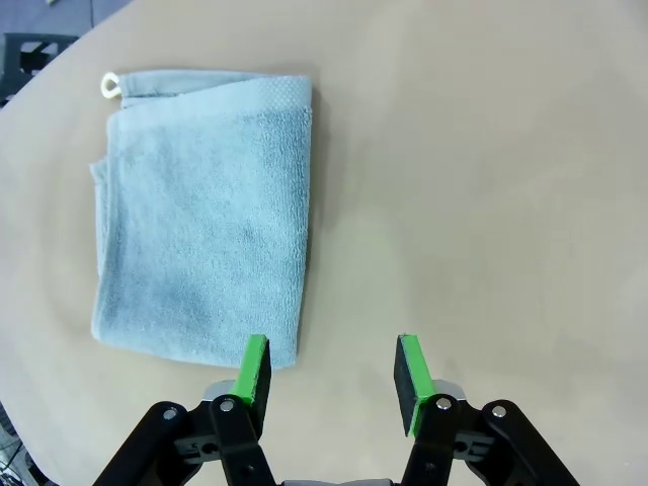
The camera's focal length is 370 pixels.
how far away is the towel @ (x=204, y=213) from pixel (x=27, y=322)
(in centimeters) roughly 34.1 cm
Camera distance of the towel @ (x=204, y=213), in centimeters? roughly 24.8 cm
how much further is pixel (x=60, y=84) than pixel (x=520, y=196) from the cam
(in centimeters) roughly 6.2 cm
Of the two, pixel (x=609, y=379) and pixel (x=27, y=322), which one is farther back? pixel (x=27, y=322)
Depth of pixel (x=421, y=363) from the viewer, in centimeters? roughly 11.8 cm
